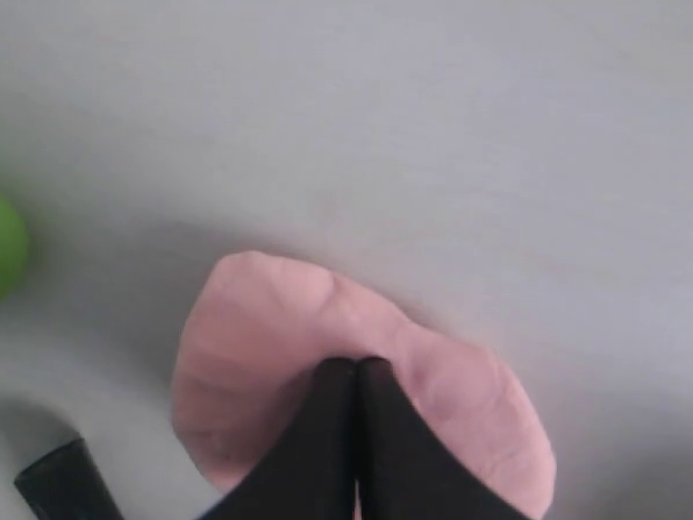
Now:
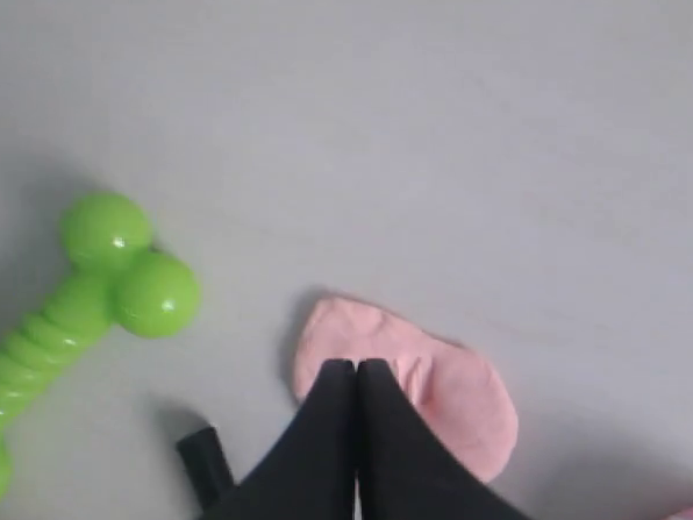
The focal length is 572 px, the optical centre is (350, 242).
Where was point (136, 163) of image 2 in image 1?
out of view
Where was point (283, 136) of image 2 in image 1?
out of view
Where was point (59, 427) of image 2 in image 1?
out of view
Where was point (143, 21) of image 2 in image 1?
out of view
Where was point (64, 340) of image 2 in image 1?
out of view
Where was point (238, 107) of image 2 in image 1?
out of view
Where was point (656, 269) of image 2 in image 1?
out of view
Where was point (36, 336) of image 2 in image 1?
out of view
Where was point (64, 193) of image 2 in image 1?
out of view
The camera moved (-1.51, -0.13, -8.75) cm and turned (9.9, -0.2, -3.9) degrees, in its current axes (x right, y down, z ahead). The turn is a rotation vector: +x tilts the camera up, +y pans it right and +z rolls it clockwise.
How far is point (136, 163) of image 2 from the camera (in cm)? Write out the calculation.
In image 1: out of view, so can't triangulate
Depth by eye ≈ 23.0 cm
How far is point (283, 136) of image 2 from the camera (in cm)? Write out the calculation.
In image 1: out of view, so can't triangulate
Depth by eye ≈ 22.4 cm
